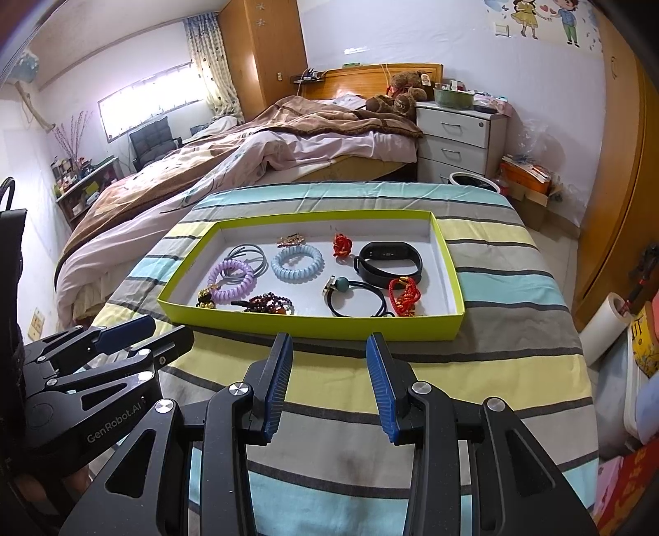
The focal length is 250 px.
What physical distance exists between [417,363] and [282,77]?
103.33 inches

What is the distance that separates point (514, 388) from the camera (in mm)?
140

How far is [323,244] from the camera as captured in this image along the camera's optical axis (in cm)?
29.6

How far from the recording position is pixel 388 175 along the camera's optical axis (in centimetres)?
118.4

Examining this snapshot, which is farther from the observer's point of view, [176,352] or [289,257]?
[289,257]

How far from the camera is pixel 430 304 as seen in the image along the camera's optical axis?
0.693ft

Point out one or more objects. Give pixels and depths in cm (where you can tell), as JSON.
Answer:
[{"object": "dark bead bracelet", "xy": [269, 304]}, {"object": "lime-green tray", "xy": [314, 328], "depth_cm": 18.9}, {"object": "purple coil tie", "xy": [231, 280]}, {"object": "blue coil tie", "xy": [296, 257]}, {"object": "black band", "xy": [389, 257]}, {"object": "charm", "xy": [354, 297], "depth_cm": 23.0}]

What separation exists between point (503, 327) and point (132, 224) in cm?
86.1

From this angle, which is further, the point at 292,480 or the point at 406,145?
the point at 406,145

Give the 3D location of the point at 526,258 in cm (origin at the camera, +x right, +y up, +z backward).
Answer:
(23.5, 2.1, -23.2)

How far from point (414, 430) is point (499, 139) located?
144.8 cm

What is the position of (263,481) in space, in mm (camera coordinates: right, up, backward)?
(-42, -134, -122)

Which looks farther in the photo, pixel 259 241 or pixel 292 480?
pixel 259 241

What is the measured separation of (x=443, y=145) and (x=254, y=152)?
2.964 ft

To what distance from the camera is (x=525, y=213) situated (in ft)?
3.443

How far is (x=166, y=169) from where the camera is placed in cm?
112.3

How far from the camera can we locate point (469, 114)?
32.58 inches

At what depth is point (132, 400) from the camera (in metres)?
0.073
